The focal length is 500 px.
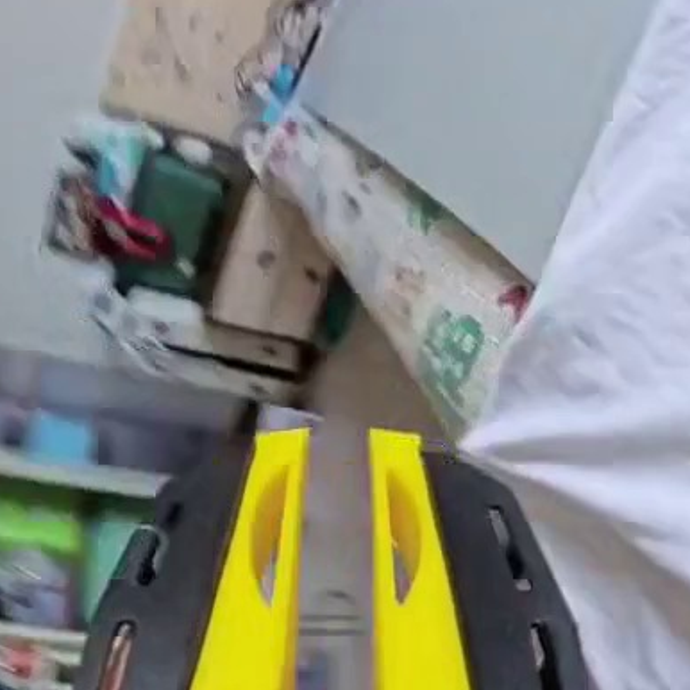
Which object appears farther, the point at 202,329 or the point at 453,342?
the point at 202,329

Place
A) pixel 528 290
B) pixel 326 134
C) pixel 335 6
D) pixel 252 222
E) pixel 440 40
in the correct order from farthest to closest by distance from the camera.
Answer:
1. pixel 252 222
2. pixel 335 6
3. pixel 326 134
4. pixel 440 40
5. pixel 528 290

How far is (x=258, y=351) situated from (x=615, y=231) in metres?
1.944

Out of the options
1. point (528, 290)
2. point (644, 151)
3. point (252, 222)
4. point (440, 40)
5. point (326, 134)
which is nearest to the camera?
point (644, 151)

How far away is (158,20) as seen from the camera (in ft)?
6.061

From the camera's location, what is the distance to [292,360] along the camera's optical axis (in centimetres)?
222.0

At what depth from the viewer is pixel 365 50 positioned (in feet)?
2.989

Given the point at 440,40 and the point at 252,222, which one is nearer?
the point at 440,40

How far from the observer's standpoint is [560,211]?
1.138 ft

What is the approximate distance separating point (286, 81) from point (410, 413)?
3.834 feet

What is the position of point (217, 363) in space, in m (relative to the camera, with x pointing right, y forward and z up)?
(-0.551, 2.128, -0.073)

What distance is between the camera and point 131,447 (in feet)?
8.790

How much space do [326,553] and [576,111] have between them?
67.88 inches

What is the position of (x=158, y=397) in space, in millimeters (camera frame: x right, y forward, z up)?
(-1054, 2702, -277)

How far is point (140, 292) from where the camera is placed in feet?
6.779

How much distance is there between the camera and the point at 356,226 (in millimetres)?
789

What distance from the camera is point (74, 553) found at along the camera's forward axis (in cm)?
187.3

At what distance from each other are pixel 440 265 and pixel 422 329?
0.071m

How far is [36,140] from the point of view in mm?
1964

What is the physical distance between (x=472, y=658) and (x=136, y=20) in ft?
8.081

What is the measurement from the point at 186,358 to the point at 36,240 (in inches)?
40.22

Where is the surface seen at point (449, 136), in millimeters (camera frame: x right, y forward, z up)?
(114, 527, 230)

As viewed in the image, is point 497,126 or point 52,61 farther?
point 52,61
